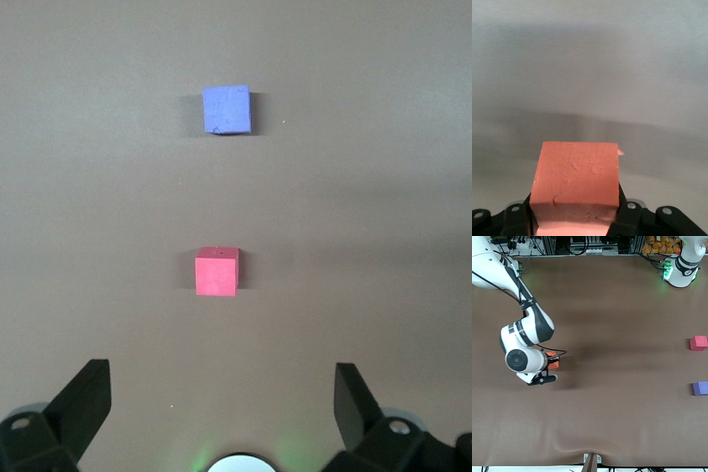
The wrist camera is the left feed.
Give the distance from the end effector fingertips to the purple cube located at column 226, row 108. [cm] 42.1cm.
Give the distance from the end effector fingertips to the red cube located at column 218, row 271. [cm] 40.6cm.
